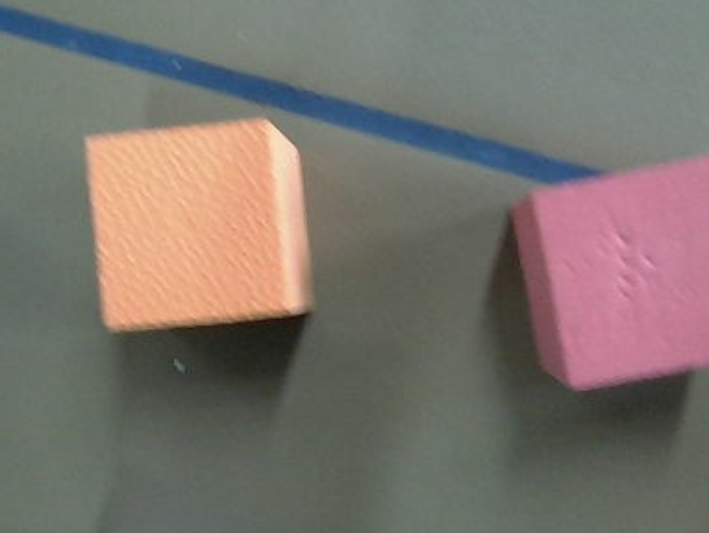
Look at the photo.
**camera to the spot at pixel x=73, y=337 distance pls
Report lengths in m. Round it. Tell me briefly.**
The spot at pixel x=73, y=337 is at a depth of 0.33 m.

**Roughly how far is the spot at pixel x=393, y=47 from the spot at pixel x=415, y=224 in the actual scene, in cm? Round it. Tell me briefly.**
The distance from the spot at pixel x=393, y=47 to the spot at pixel x=415, y=224 is 7 cm.

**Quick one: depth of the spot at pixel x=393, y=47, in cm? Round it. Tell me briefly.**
Looking through the camera, the spot at pixel x=393, y=47 is about 32 cm away.

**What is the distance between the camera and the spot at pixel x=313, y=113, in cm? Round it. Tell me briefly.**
Looking through the camera, the spot at pixel x=313, y=113 is about 32 cm away.

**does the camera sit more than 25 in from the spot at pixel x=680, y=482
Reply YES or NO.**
NO

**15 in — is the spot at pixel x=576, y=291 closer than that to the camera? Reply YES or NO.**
YES

